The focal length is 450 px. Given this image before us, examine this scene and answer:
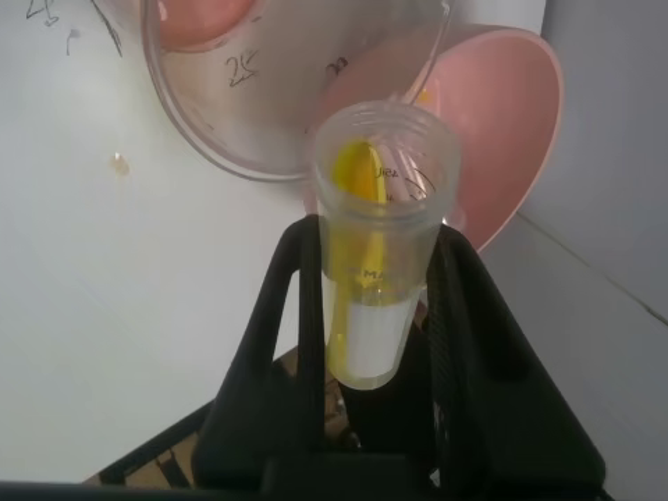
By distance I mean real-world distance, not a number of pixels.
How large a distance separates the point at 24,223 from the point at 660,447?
0.536 m

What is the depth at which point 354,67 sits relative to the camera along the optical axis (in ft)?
0.749

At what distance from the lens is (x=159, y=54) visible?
18.7 centimetres

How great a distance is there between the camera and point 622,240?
0.349 m

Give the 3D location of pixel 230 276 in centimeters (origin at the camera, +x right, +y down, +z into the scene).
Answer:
(-6.6, 1.6, 28.9)

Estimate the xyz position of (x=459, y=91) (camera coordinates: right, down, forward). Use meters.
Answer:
(0.072, -0.091, 0.258)

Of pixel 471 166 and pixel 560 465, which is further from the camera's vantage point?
pixel 471 166

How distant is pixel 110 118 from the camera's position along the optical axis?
192 mm

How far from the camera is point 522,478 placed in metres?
0.064

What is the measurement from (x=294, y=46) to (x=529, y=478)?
8.11 inches

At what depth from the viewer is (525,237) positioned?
1.490 ft

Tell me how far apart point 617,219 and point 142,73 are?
0.337m

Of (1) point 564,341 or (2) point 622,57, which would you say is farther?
(1) point 564,341

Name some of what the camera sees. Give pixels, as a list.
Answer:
- yellow tube (373,265)

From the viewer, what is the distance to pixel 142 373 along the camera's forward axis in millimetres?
300

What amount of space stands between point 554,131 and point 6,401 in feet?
1.126

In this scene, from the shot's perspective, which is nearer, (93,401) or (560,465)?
(560,465)

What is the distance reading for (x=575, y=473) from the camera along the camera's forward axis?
2.52 inches
